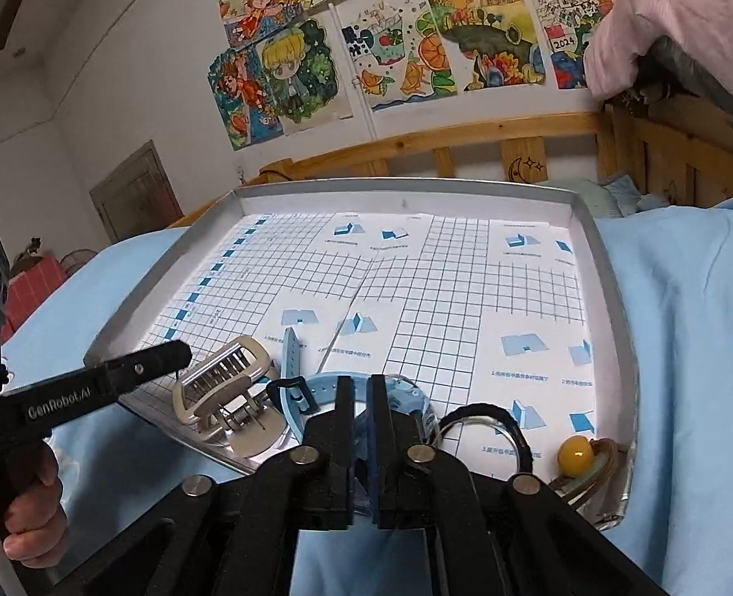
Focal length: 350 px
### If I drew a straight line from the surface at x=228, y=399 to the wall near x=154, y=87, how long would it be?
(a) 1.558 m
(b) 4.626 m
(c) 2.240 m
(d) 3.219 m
a

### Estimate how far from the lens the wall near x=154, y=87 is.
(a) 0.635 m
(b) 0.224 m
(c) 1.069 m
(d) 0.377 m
c

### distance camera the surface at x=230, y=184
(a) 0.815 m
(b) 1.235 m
b

